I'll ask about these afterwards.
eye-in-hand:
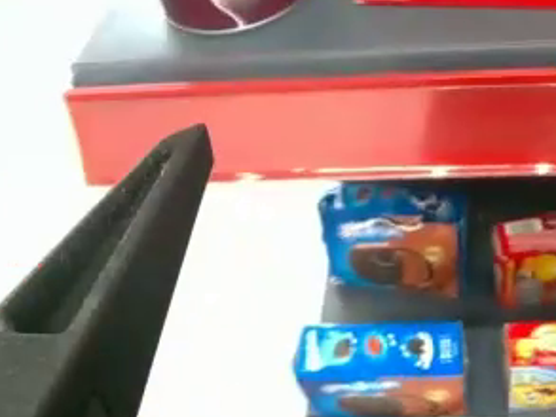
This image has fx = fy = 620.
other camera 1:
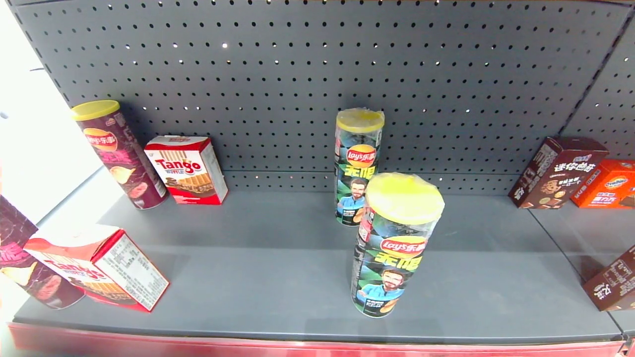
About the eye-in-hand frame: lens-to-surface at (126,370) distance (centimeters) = 9.7
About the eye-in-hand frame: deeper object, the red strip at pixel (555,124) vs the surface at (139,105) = surface at (139,105)
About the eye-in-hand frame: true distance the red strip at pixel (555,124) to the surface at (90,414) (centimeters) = 17.5
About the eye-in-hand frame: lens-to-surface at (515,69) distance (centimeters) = 20.3
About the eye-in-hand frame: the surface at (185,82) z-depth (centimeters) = 23.8
